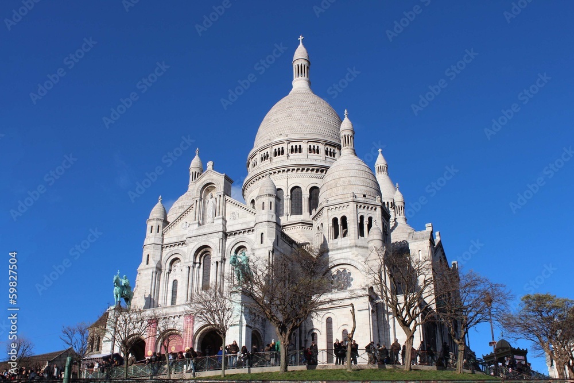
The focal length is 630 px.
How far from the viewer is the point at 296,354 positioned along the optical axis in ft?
139

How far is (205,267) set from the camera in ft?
202

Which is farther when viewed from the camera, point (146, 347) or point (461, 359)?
point (146, 347)

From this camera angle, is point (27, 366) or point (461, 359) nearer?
point (461, 359)

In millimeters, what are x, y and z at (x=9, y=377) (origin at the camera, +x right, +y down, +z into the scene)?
(-15443, 10349, 34969)

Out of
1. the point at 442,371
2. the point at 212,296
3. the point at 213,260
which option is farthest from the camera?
the point at 213,260

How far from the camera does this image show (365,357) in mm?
48219

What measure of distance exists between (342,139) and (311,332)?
27.9 metres

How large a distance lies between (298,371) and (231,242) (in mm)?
23997

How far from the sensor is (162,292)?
6175 centimetres

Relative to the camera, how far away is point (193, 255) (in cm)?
6122

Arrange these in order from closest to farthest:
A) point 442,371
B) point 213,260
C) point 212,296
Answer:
point 442,371 < point 212,296 < point 213,260

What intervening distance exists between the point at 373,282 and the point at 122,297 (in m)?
22.5

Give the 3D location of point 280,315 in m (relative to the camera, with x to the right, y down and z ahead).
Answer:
(-0.52, 10.73, 54.38)

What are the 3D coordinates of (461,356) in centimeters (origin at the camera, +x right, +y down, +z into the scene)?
(1113, 1053, 4016)

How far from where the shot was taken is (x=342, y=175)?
68812 mm

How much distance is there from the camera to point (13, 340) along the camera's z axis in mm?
38469

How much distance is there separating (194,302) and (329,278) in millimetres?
16961

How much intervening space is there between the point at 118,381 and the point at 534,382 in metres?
21.8

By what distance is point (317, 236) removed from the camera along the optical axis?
219ft

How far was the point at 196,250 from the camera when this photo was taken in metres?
61.5

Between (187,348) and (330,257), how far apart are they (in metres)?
22.1
